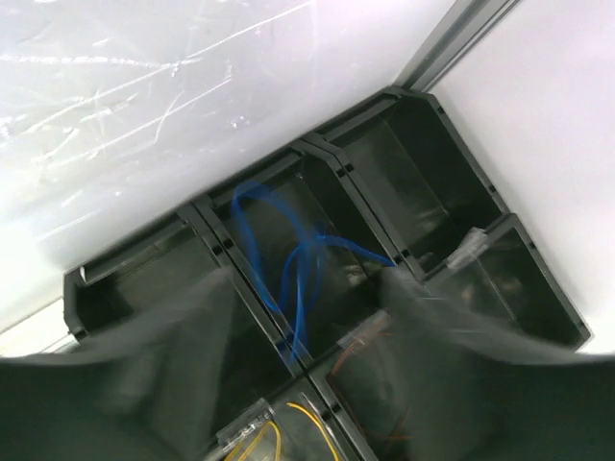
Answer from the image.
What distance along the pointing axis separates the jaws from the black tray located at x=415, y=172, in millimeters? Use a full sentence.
The along-axis distance from the fingertips to the black tray located at x=415, y=172 works out to 242 millimeters.

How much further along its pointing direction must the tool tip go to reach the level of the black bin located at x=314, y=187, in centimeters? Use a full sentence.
Ignoring sideways offset, the black bin located at x=314, y=187 is ahead of the fingertips along the tool axis by 19.7 centimeters.

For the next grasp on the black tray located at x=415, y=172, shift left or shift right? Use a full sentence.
To grasp the black tray located at x=415, y=172, the jaws have to slide right.

